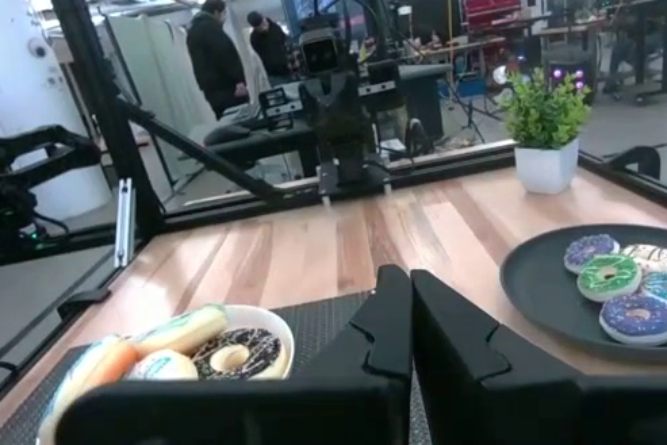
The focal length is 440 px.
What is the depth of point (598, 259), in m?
0.387
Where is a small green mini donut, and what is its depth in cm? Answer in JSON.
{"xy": [610, 275], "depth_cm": 36.4}
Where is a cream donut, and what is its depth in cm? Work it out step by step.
Location: (190, 329)
Opposite edges: (174, 317), (191, 353)
Size in the image = sqrt((191 - 174)**2 + (353 - 317)**2) = 40 px
True size ~ 3.4 cm
Distance from the camera = focal length * true size / size in the image = 440 * 3.4 / 40 = 37.4 cm
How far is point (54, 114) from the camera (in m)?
2.630
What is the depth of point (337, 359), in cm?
6.4
